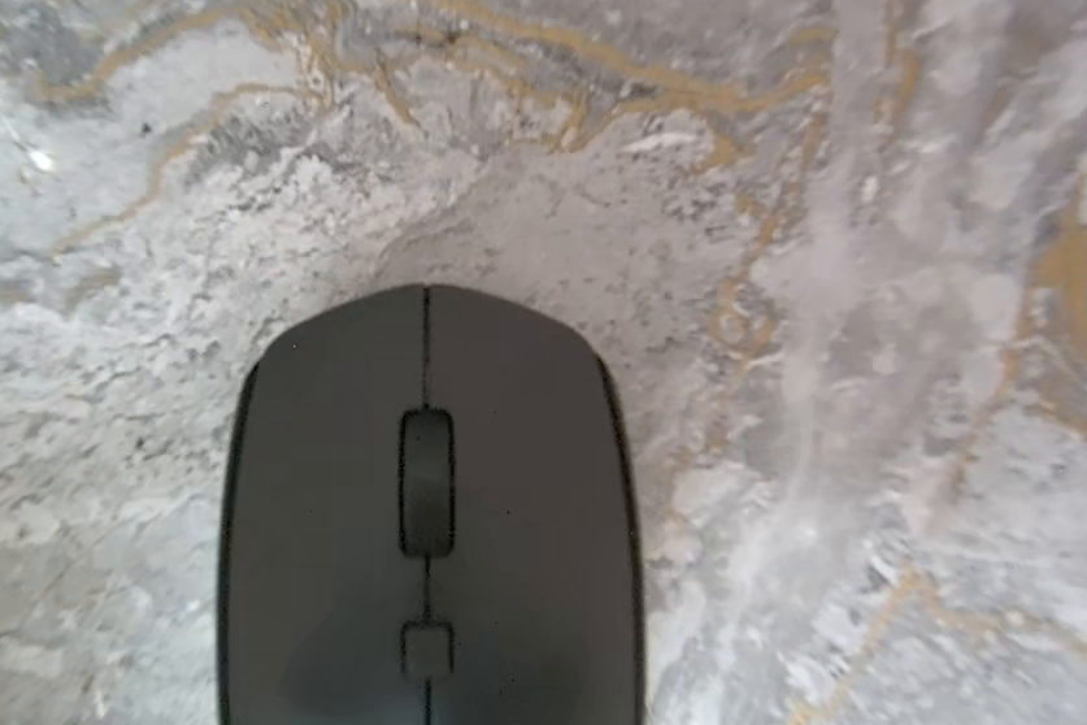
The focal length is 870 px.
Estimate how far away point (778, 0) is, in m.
0.13
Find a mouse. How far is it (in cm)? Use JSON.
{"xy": [434, 619], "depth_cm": 11.5}
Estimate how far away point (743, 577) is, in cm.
13.9
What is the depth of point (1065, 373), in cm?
13.3
